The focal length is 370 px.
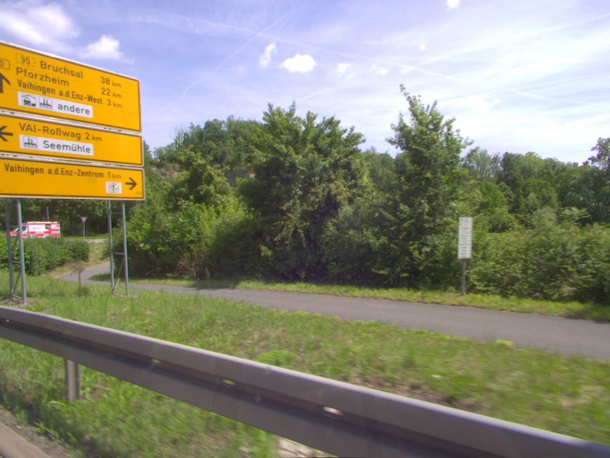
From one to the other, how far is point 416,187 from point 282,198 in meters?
6.50

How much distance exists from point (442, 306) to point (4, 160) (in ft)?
30.3

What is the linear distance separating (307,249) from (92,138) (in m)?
7.12

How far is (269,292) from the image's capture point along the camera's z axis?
1150 centimetres

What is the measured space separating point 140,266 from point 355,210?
15490 mm

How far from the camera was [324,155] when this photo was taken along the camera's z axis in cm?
1522

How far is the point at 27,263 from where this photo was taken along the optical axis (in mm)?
21044

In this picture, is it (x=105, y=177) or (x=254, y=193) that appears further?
(x=254, y=193)

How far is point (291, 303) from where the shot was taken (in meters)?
9.32

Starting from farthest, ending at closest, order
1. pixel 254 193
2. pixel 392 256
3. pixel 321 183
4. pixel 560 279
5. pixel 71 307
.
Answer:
pixel 254 193 → pixel 321 183 → pixel 392 256 → pixel 560 279 → pixel 71 307

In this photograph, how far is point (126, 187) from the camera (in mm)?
9234

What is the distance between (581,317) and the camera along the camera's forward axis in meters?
6.39

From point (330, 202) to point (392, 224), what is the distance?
2902 mm

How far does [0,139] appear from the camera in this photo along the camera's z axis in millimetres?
7484

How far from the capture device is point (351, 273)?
1275 cm

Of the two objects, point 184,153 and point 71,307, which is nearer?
point 71,307

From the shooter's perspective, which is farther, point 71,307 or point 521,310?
point 521,310

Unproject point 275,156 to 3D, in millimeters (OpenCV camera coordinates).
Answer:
(-1159, -2784, 15099)

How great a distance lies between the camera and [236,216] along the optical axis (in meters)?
17.1

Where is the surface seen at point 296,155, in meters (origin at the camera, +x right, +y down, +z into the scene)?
(-0.32, -2.69, 14.32)

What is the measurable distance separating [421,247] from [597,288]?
13.9 feet

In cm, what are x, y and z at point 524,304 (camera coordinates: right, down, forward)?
(450, 149, 743)

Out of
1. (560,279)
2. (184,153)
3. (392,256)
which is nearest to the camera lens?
(560,279)
